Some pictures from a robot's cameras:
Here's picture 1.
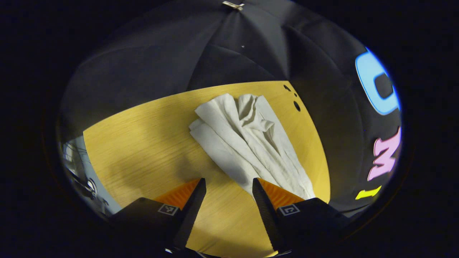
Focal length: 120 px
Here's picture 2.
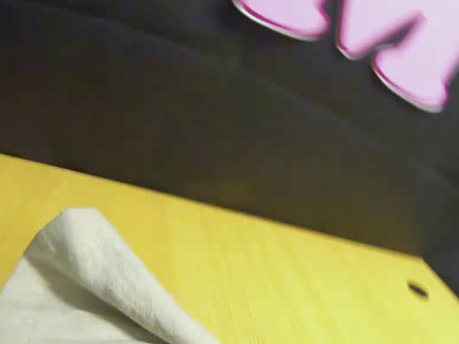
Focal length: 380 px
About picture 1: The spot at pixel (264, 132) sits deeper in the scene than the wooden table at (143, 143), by 11 cm.
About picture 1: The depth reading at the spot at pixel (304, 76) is 39 cm.
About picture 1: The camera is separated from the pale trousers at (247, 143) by 19 cm.
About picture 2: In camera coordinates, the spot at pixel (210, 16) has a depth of 37 cm.
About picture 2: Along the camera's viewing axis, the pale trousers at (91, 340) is 11 cm out.
